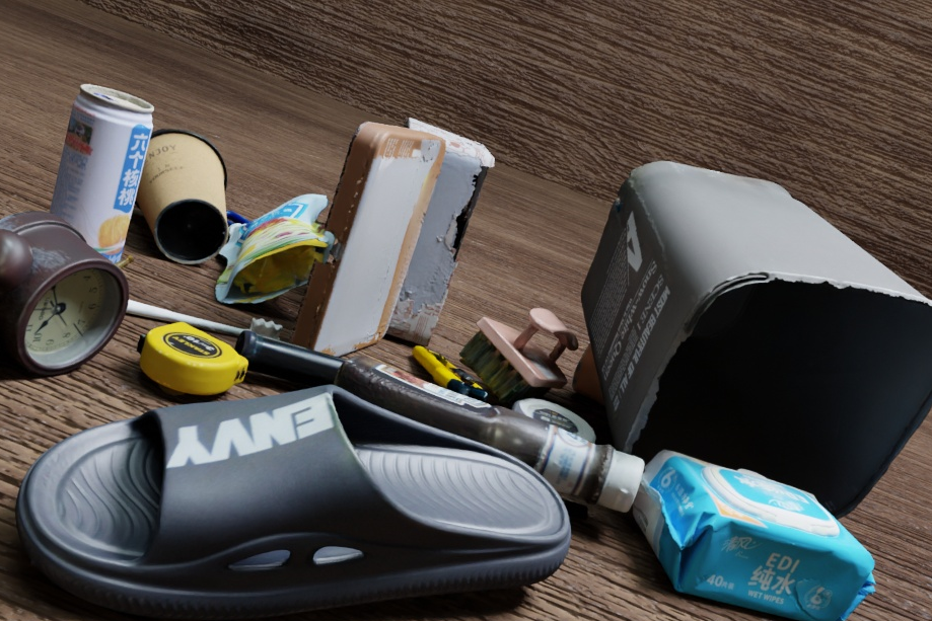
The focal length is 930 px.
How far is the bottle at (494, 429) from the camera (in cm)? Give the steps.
Edge pixels: (336, 380), (637, 491)
Physical size across the view ≈ 20.2 cm
Apparent size = √((637 - 336)² + (491 - 380)²) = 321 px
Depth = focal length · physical size / apparent size = 930 · 20.2 / 321 = 58.5 cm
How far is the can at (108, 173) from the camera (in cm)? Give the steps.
Edge pixels: (125, 92), (89, 245)
Physical size across the view ≈ 11.1 cm
Apparent size = √((125 - 89)² + (245 - 92)²) = 157 px
Depth = focal length · physical size / apparent size = 930 · 11.1 / 157 = 65.8 cm
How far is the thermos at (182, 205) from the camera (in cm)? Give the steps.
Edge pixels: (182, 130), (182, 264)
Physical size across the view ≈ 11.9 cm
Apparent size = 264 - 130 = 134 px
Depth = focal length · physical size / apparent size = 930 · 11.9 / 134 = 82.6 cm
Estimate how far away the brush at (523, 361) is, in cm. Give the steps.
Edge pixels: (461, 349), (577, 348)
Physical size across the view ≈ 9.1 cm
Apparent size = √((577 - 461)² + (349 - 348)²) = 116 px
Depth = focal length · physical size / apparent size = 930 · 9.1 / 116 = 73.0 cm
